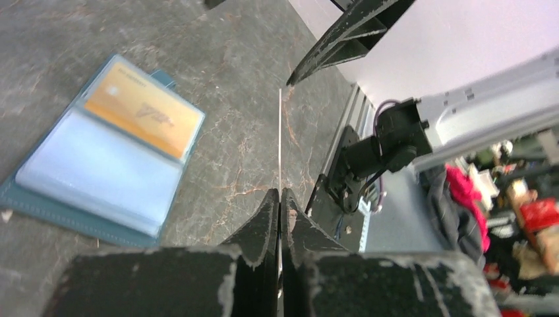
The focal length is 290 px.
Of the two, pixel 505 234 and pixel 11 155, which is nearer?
pixel 11 155

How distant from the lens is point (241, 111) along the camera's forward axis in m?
0.37

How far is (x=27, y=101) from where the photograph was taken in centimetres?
20.4

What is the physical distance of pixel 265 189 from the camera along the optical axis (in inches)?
13.57

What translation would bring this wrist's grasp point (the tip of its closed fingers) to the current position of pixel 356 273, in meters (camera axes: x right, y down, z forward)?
(0.010, -0.006, -0.117)

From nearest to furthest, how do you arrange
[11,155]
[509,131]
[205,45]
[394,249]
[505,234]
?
1. [11,155]
2. [205,45]
3. [394,249]
4. [509,131]
5. [505,234]

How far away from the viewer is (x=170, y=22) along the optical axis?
339mm

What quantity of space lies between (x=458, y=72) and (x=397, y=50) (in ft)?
0.48

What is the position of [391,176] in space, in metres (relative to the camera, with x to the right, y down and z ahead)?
(0.247, 0.038, 0.653)

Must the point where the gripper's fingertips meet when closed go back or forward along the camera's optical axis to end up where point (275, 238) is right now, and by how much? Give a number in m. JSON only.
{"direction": "back", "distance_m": 0.065}

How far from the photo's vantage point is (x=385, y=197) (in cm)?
58.5

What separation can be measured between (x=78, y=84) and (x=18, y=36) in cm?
4.9

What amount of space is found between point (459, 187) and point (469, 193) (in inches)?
1.06

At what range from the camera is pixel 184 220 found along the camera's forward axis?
10.03 inches

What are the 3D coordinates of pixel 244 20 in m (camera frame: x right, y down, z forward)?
(-0.065, -0.226, 0.462)

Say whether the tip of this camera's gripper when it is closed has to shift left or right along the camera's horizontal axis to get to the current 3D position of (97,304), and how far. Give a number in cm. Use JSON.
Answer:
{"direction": "left", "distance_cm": 1.8}

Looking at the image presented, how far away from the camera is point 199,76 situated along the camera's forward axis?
33.8 cm

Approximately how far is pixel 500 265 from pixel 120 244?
3647 millimetres

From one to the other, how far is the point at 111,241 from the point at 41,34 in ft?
0.58

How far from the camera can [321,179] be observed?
1.441ft

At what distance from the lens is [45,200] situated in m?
0.18

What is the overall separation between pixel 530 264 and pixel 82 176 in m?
3.65

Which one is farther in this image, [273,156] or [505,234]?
[505,234]

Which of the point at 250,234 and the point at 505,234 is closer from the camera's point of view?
the point at 250,234

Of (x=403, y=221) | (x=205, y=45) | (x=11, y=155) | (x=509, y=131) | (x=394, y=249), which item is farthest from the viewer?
(x=509, y=131)

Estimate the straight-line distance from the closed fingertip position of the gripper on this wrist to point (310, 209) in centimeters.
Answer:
25.2

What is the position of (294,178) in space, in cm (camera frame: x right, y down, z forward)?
(1.5, 2.6, 39.5)
